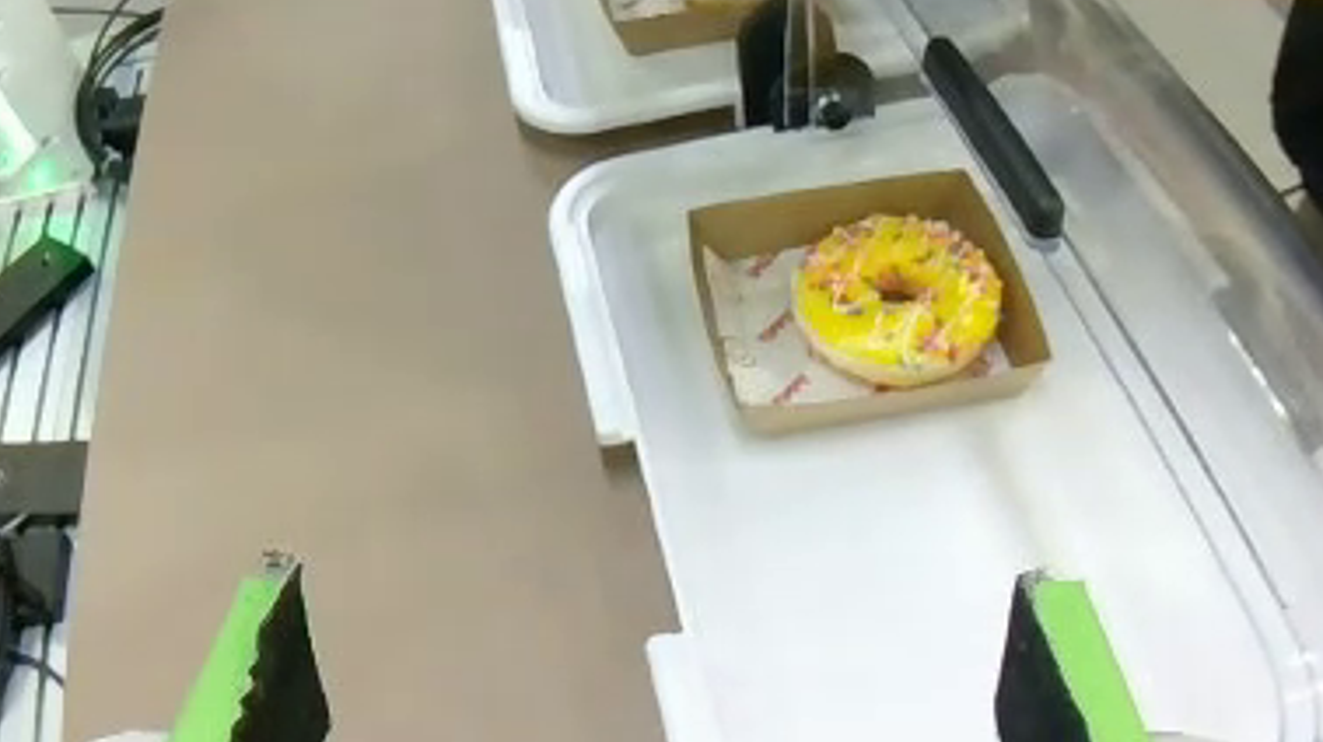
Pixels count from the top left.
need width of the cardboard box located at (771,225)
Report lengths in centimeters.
15 cm
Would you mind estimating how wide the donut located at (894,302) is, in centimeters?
9 cm
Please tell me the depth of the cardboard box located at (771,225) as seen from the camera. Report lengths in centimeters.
62 cm
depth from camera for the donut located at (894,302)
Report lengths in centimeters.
56 cm
